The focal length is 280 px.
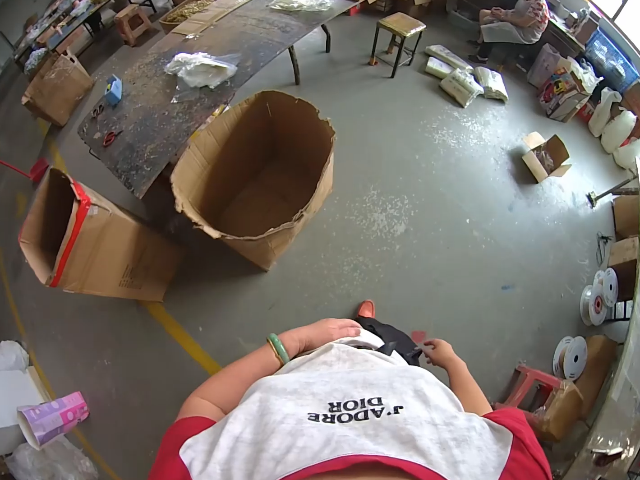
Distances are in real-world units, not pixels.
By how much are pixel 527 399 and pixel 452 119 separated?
76.24 inches

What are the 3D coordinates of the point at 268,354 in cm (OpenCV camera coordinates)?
(-8.5, 18.8, 42.5)

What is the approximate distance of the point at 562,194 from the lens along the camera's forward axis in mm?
1452

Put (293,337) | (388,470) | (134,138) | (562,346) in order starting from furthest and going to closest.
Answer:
(562,346)
(134,138)
(293,337)
(388,470)

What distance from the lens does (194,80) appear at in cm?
99.6

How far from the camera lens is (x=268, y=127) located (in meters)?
1.183

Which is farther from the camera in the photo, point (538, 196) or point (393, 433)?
point (538, 196)

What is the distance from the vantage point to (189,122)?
3.213 feet

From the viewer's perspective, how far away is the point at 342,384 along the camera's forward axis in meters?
0.270

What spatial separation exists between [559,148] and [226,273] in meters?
2.443

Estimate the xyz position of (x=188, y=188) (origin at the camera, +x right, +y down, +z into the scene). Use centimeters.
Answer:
(-56.0, -22.2, 107.4)

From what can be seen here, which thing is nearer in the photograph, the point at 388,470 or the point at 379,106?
the point at 388,470

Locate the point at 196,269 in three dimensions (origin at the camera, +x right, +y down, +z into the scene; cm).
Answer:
(-66.5, 15.4, 139.3)

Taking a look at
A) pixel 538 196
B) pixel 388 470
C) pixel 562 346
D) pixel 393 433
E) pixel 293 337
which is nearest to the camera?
pixel 388 470

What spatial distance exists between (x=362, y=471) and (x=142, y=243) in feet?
4.266

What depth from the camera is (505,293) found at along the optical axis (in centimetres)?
132.1

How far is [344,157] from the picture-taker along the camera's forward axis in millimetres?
1585

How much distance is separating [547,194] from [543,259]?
50.7 centimetres

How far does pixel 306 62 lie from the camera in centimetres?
169.8

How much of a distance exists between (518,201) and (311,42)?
1891mm

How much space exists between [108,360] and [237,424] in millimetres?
1735

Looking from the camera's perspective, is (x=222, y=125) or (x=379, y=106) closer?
(x=222, y=125)

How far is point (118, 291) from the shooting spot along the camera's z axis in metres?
0.978
